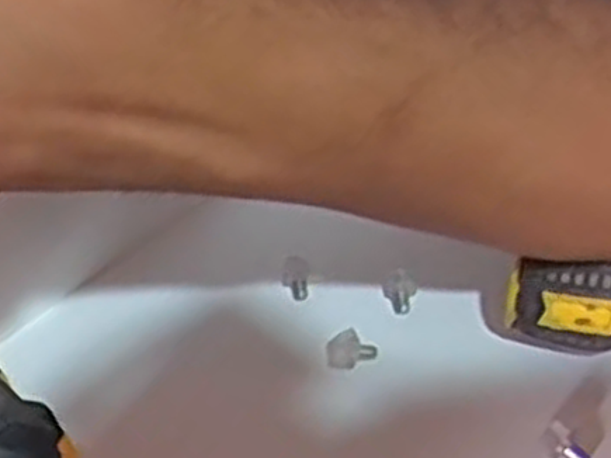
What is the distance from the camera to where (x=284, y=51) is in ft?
0.803

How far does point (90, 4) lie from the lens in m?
0.222

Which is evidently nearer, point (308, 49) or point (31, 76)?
point (31, 76)

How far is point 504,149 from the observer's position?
0.886 ft

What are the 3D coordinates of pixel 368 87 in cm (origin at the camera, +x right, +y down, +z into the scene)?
(1.6, -3.5, 25.2)

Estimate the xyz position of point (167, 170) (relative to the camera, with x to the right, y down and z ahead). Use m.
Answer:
(-0.034, -0.014, 0.252)

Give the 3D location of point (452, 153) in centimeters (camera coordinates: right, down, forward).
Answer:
(3.9, -2.0, 26.9)

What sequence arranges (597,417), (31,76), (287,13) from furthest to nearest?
(597,417) > (287,13) > (31,76)

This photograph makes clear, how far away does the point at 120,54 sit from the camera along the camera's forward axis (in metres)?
0.227

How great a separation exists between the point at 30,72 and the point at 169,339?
0.166m

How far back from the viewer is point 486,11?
272 mm

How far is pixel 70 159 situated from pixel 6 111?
2.4cm

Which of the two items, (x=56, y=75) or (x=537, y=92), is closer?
(x=56, y=75)

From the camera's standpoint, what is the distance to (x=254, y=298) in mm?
380

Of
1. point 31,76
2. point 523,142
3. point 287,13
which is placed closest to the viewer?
point 31,76

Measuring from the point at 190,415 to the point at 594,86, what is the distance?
17.4cm

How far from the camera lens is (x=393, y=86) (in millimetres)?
254

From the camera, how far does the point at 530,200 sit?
0.288 metres

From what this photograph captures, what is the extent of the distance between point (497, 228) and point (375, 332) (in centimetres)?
8.2

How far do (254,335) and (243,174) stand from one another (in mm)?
120

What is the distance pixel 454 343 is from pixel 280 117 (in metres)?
0.146

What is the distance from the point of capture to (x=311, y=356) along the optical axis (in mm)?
361
